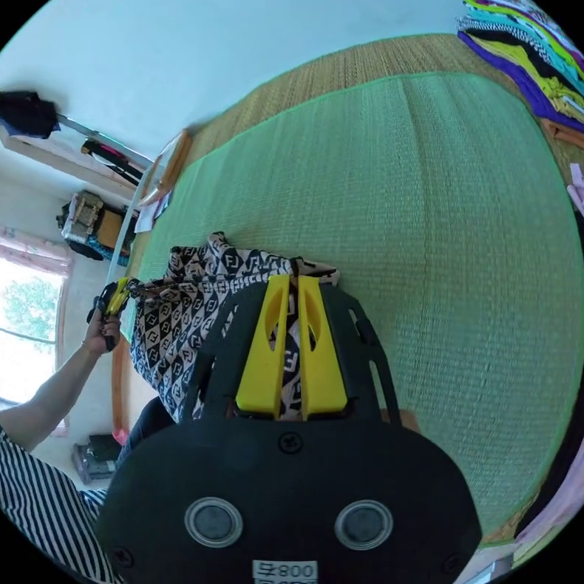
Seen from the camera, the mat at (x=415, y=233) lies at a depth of 10.2 inches.
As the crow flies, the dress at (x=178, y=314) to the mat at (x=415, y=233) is 21.8 inches.
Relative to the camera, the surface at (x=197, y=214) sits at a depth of 26.2 inches.
